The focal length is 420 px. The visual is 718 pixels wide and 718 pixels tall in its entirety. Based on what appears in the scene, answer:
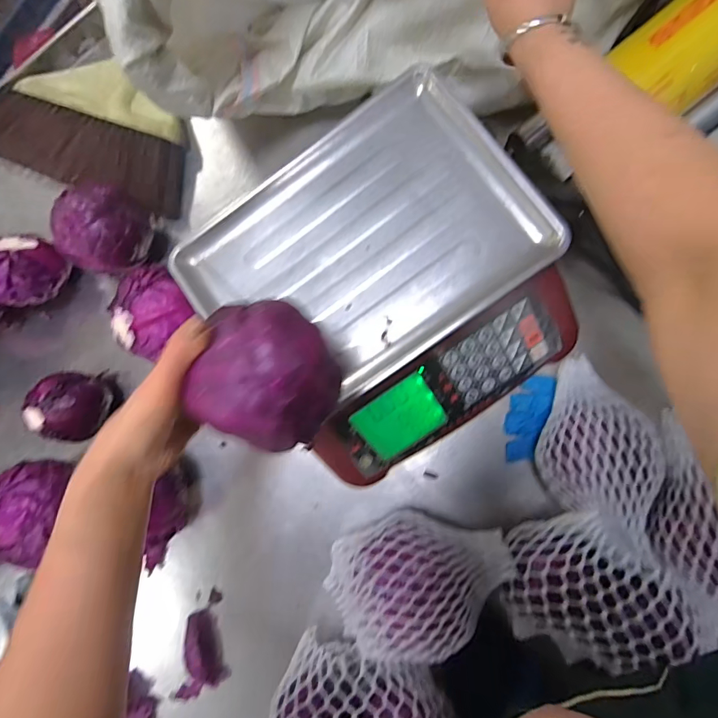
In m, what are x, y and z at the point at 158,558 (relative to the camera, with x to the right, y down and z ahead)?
(-0.258, 0.255, 0.536)

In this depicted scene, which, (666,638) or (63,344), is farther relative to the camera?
(63,344)

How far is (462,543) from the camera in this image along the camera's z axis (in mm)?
422

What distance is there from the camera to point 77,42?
1.960 feet

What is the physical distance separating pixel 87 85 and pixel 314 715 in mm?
823

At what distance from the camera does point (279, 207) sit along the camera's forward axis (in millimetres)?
442

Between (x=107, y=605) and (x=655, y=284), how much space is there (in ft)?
1.394

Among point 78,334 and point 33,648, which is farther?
point 78,334

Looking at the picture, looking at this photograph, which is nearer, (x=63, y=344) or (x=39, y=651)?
(x=39, y=651)

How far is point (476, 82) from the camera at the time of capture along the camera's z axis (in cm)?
50.1

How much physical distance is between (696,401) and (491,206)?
25.5 cm

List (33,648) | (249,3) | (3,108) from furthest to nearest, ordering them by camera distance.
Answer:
1. (3,108)
2. (249,3)
3. (33,648)

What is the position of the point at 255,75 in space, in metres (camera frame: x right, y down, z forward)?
(-0.117, -0.321, 0.473)

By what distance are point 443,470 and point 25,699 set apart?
40.7cm

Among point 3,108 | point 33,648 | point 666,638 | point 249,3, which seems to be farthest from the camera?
point 3,108

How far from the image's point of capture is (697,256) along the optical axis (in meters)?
0.246

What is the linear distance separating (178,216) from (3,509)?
0.403 meters

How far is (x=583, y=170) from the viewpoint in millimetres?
306

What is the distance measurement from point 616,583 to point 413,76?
0.522 m

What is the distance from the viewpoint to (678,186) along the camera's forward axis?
0.251 m

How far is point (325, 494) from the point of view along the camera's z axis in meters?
0.529

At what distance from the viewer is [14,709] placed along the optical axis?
0.807ft

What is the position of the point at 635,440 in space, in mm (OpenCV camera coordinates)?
(260, 77, 394)
